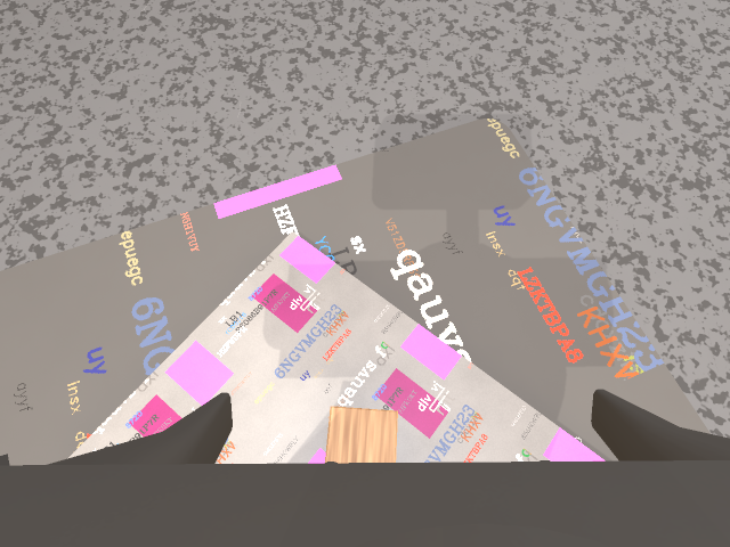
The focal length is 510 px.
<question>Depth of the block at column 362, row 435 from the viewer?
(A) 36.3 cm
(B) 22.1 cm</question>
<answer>(B) 22.1 cm</answer>
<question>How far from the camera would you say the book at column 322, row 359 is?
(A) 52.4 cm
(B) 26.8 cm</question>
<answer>(B) 26.8 cm</answer>
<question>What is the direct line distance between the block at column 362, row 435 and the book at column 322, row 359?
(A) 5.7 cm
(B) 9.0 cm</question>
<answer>(A) 5.7 cm</answer>
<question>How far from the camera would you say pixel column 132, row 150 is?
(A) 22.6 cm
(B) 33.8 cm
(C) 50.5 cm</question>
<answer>(B) 33.8 cm</answer>
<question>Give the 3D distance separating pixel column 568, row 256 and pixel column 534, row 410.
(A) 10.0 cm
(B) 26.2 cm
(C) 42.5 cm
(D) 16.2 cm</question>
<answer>(A) 10.0 cm</answer>
